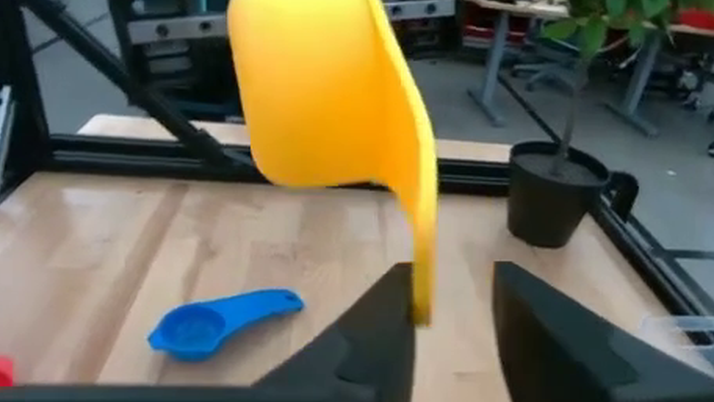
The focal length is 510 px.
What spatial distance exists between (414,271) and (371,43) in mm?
68

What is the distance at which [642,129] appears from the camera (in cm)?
322.0

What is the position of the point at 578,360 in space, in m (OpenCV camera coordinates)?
(0.028, 0.020, 0.062)

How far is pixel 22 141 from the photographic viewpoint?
0.604 metres

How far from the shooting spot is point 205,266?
51.1 cm

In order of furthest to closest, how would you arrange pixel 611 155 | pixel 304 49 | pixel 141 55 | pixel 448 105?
pixel 448 105, pixel 611 155, pixel 141 55, pixel 304 49

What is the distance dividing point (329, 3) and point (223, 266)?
0.412 metres

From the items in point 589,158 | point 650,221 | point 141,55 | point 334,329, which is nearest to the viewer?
point 334,329

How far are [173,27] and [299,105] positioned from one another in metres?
0.137

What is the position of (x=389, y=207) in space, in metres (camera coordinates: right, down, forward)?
(0.042, 0.008, 0.634)

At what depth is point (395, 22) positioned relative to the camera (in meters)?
0.273

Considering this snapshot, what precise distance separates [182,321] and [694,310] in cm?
48.2

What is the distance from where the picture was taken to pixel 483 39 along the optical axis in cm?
350.2

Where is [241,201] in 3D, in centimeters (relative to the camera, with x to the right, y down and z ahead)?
(-13.4, 0.0, 61.7)

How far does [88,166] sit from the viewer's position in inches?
25.02

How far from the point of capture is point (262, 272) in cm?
50.8

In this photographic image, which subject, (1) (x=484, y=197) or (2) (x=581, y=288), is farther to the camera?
(1) (x=484, y=197)

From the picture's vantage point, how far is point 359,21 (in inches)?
5.34

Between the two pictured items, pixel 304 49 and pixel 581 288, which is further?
pixel 581 288

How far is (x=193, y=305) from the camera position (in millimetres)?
431

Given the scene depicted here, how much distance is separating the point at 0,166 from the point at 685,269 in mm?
2241

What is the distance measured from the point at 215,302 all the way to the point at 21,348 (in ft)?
0.470

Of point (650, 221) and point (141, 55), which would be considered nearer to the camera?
point (141, 55)
